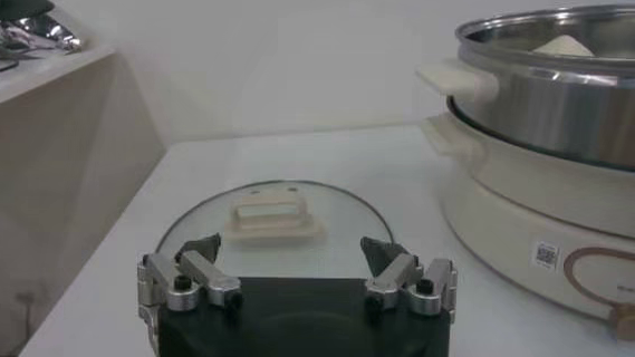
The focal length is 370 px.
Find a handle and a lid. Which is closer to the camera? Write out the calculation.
Handle: pixel (460, 80), depth ~ 31.5 cm
Lid: pixel (291, 227), depth ~ 41.3 cm
Compare the depths: 31.5 < 41.3
Closer: handle
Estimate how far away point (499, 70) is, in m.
0.297
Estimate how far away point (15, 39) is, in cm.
60.8
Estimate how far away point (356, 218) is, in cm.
46.9
